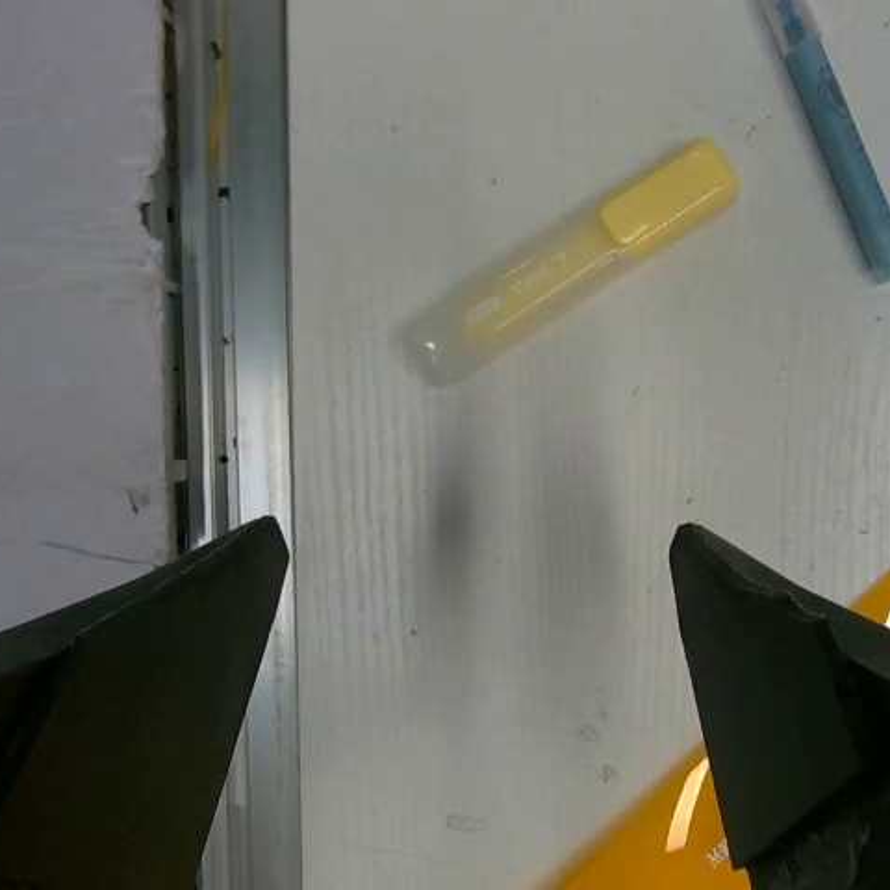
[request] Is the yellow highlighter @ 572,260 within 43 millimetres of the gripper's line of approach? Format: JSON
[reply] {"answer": true}
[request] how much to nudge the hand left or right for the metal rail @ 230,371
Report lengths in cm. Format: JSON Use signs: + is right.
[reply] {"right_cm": -9.2}
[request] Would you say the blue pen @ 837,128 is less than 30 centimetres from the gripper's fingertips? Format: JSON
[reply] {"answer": true}
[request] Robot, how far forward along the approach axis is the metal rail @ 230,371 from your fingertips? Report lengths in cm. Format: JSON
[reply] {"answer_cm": 10.2}
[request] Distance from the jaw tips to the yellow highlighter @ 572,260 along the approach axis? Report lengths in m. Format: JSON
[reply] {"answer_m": 0.112}
